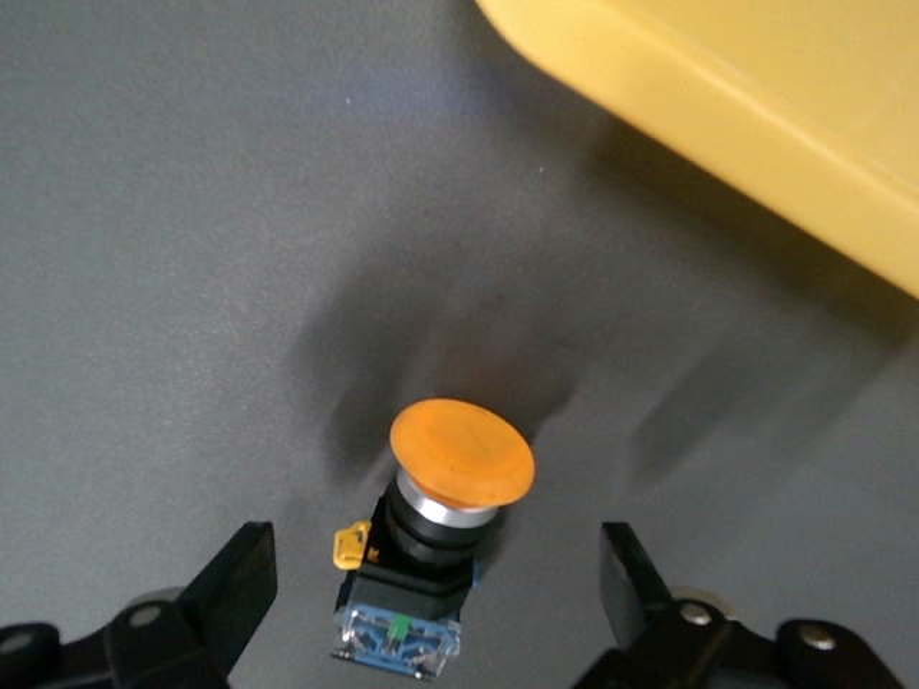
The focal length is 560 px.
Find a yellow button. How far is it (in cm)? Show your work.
Pixel: (464, 455)
Endpoints: (394, 452), (532, 452)
Span in pixels = 532 - 394 = 138 px
Actual span ≈ 3.6 cm
Distance = focal length × actual span / span in pixels = 560 × 3.6 / 138 = 14.6 cm
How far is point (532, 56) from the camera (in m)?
0.100
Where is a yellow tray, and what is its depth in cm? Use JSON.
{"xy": [783, 125], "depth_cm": 10.6}
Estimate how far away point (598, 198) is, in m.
0.141
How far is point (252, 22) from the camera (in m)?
0.126
